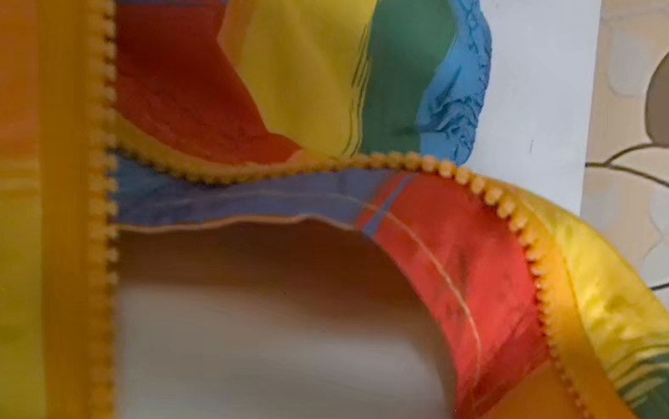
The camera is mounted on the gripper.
What's the camera depth reading for pixel (147, 7)? A rough figure will do. Tell me briefly. By my estimate, pixel (147, 7) is 16 cm from the camera.
Give an estimate of the distance between pixel (572, 348) and pixel (19, 158). A rough figure will do. Tell me briefly. The distance separating pixel (572, 348) and pixel (19, 158) is roughly 9 cm.
What margin of depth does pixel (435, 2) have over pixel (19, 158)? A rough figure will do. Tell me briefly. The range offset of pixel (435, 2) beyond pixel (19, 158) is 19 cm.
How far back from the lens is pixel (37, 171)? A rough figure will do. Tell me briefly. In camera coordinates, pixel (37, 171) has a depth of 10 cm.
What's the range from the camera to pixel (608, 333)? A rough figure will do. Tell me briefly. The camera sees pixel (608, 333) at a depth of 11 cm.
Where along the depth axis is pixel (594, 30), counting from the camera? A rough figure will do. Tell me briefly. Looking through the camera, pixel (594, 30) is about 55 cm away.
Range to pixel (572, 348)? A rough figure will do. Tell me briefly. Looking through the camera, pixel (572, 348) is about 10 cm away.
